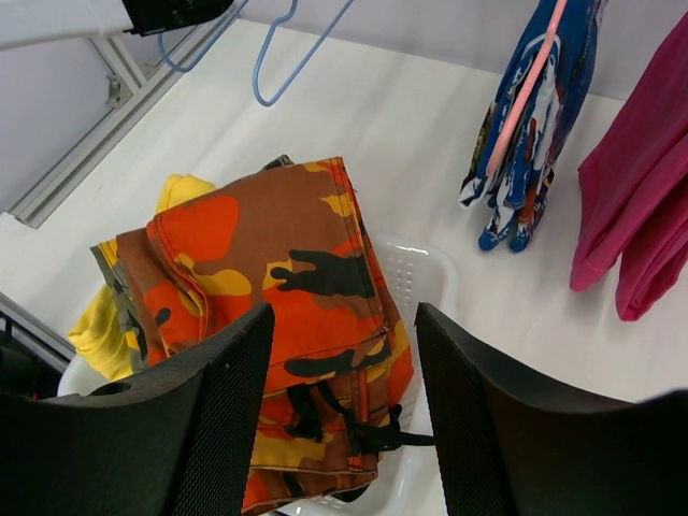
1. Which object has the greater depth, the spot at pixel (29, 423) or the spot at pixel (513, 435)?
spot at pixel (513, 435)
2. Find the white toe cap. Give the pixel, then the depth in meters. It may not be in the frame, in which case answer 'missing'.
missing
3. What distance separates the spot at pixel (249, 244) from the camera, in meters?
0.384
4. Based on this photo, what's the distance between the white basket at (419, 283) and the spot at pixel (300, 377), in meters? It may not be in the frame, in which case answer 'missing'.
0.162
